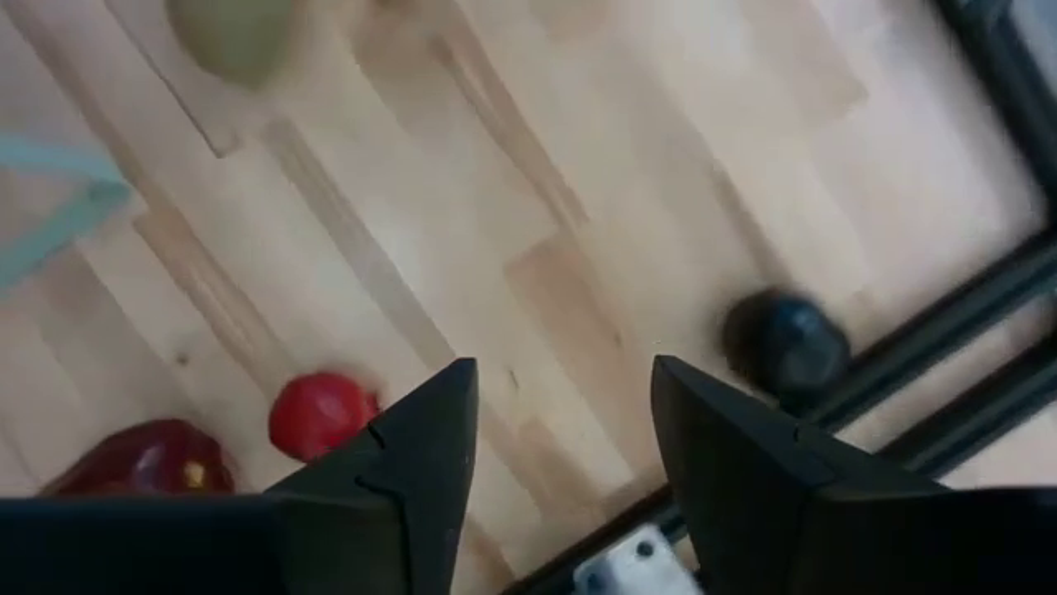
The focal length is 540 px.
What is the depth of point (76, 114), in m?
0.272
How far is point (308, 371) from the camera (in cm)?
28.8
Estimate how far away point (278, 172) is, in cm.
27.9
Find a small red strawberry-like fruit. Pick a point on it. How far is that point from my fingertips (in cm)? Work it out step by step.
Where the fingertips would meet: pixel (577, 386), depth ≈ 10.9 cm
Small red strawberry-like fruit: pixel (324, 407), depth ≈ 25.1 cm
Ahead = object depth − fingertip depth = 25.1 − 10.9 = 14.2 cm
Right of the fingertips ≈ -10.5 cm
Down from the fingertips ≈ 3.4 cm
Distance = √(ahead² + right² + down²) = √(14.2² + (-10.5)² + 3.4²) = 18.0 cm
